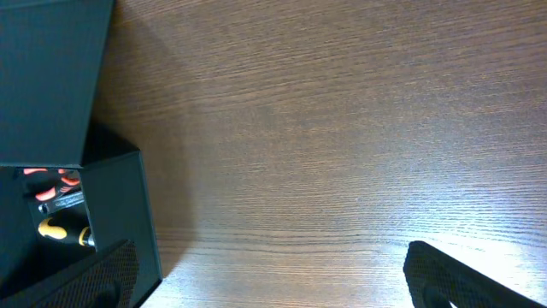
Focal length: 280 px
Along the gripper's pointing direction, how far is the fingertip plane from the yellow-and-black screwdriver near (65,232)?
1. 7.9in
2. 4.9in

1.

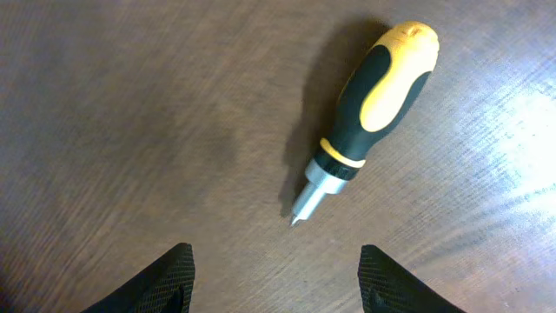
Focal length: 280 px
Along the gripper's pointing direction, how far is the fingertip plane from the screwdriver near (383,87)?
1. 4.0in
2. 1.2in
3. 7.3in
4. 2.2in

4.

